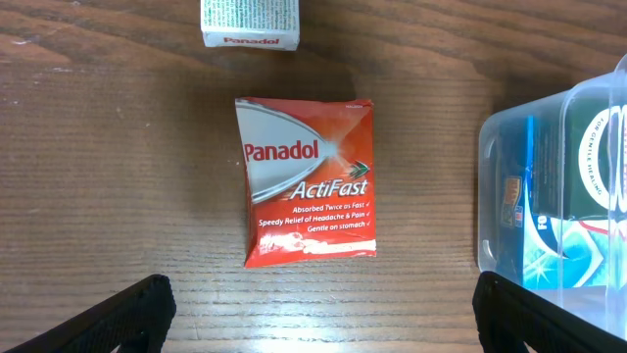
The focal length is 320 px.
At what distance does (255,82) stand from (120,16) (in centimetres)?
8.0

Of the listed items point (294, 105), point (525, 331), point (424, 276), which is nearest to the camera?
point (525, 331)

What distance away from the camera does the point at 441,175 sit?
0.668 ft

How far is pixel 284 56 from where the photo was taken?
0.19m

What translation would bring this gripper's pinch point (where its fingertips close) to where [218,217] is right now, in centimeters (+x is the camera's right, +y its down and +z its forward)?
(-5.5, -1.1, 8.7)

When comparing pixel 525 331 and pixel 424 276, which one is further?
pixel 424 276

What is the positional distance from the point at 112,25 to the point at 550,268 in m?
0.28

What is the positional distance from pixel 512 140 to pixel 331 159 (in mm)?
109

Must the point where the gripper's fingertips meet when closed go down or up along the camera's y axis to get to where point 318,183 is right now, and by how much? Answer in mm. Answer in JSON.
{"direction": "up", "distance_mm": 30}

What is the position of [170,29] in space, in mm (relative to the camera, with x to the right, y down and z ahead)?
(-81, -82, 177)

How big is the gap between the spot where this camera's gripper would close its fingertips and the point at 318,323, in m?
0.11

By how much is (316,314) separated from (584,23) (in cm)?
26.7

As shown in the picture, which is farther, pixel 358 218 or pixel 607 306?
pixel 607 306

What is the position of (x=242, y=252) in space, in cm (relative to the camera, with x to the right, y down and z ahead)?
(-4.3, 4.4, 18.5)

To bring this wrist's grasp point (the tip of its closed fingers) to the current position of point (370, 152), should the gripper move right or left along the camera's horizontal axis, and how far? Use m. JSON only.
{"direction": "right", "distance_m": 0.029}

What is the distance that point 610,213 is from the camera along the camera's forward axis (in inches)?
6.24

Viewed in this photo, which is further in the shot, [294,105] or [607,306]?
[607,306]

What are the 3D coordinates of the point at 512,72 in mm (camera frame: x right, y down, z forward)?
(131, -70, 210)

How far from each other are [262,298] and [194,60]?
0.468 feet

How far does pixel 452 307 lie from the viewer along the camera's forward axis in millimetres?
207

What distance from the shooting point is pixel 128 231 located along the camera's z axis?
0.17 metres

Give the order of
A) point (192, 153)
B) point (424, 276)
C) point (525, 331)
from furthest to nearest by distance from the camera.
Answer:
point (424, 276) → point (192, 153) → point (525, 331)

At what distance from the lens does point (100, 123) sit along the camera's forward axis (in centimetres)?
17.2

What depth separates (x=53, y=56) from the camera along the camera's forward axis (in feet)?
0.55

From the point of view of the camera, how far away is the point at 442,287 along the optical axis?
205 millimetres

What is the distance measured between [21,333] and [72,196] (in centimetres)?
7.7

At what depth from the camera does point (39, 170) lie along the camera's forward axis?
167 millimetres
